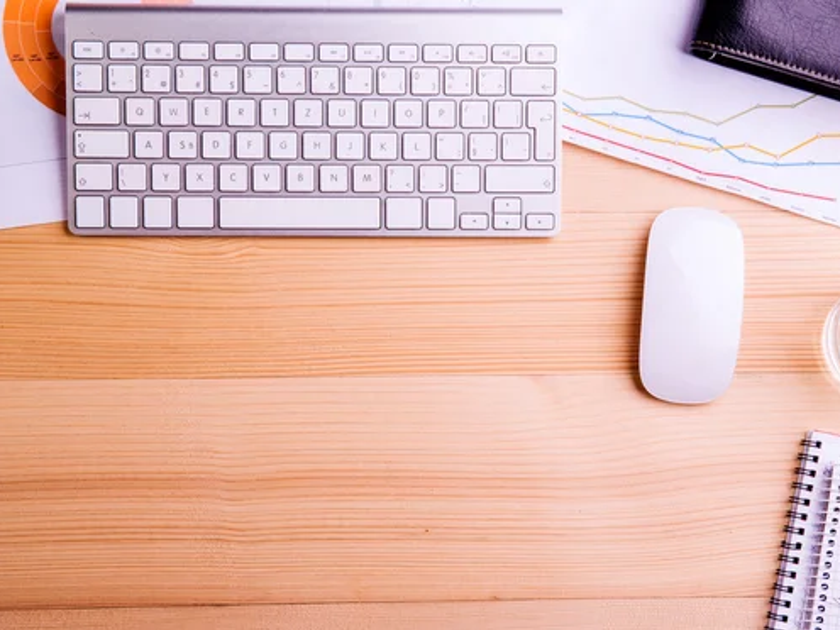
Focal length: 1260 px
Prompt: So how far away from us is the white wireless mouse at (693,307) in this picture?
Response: ~703 millimeters

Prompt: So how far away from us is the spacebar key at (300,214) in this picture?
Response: ~711 millimeters

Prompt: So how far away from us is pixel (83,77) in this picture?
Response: ~700 millimeters

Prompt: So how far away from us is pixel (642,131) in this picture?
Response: ~731 millimeters

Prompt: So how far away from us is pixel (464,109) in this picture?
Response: ~710 millimeters

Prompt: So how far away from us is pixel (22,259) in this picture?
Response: ~720 millimeters

